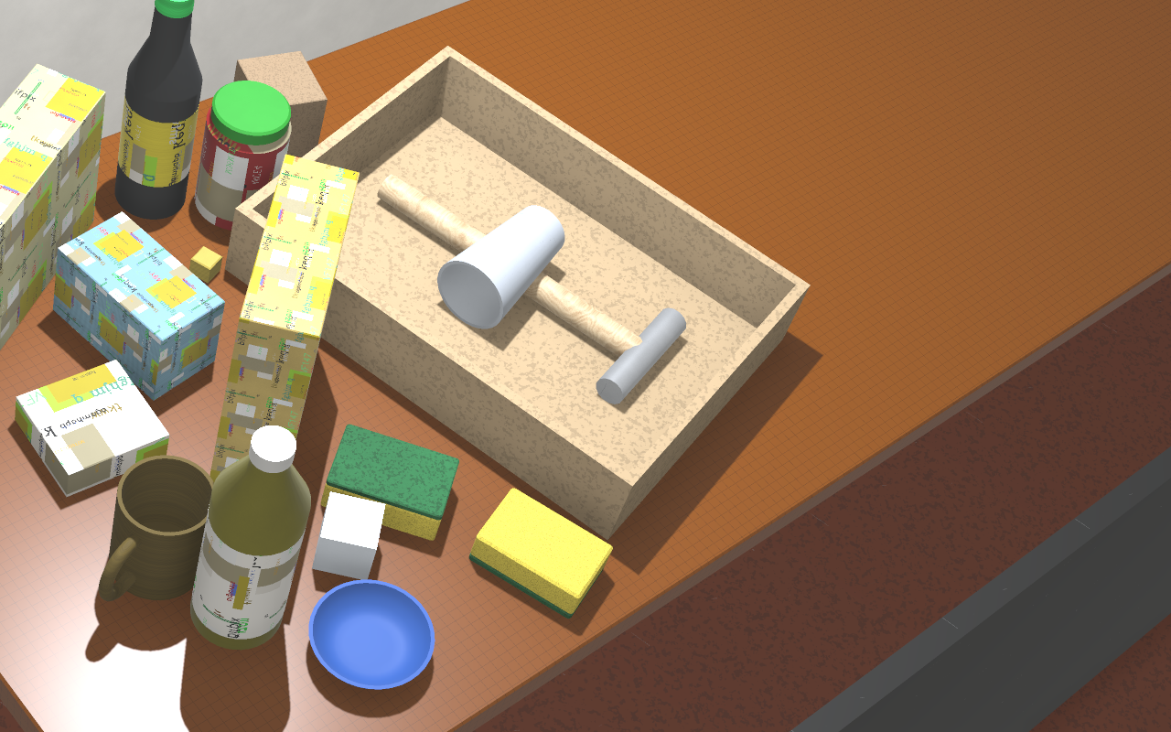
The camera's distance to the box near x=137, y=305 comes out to 1.53 m.
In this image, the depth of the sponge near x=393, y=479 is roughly 1.54 m.
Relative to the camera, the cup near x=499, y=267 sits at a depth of 1.66 m.
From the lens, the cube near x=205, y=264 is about 1.65 m away.
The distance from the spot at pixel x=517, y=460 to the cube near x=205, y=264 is 0.31 m.
